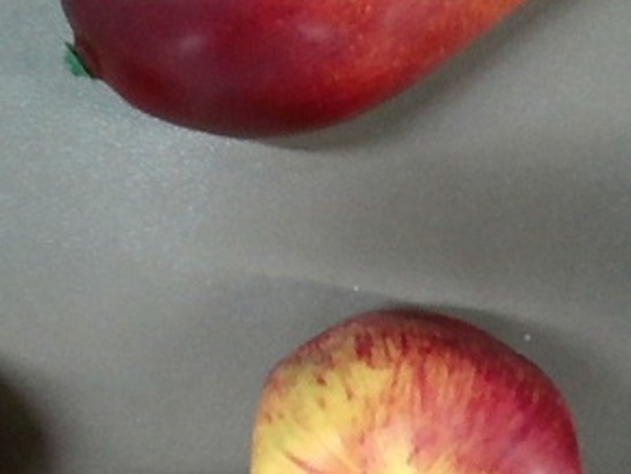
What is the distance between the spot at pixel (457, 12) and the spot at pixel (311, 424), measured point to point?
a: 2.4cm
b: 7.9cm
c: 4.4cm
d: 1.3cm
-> b: 7.9cm
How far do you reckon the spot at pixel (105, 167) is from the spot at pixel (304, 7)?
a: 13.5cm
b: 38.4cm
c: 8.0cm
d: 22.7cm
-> c: 8.0cm
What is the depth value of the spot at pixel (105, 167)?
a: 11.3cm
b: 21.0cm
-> b: 21.0cm
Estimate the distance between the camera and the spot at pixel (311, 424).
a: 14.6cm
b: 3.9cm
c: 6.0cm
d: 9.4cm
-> a: 14.6cm
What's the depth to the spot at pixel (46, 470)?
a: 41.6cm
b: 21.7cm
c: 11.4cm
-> b: 21.7cm
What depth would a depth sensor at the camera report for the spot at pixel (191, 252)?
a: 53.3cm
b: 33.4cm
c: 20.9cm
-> c: 20.9cm
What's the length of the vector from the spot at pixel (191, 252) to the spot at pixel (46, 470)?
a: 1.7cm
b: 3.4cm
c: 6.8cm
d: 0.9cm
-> c: 6.8cm
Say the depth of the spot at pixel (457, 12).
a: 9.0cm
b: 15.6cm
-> b: 15.6cm
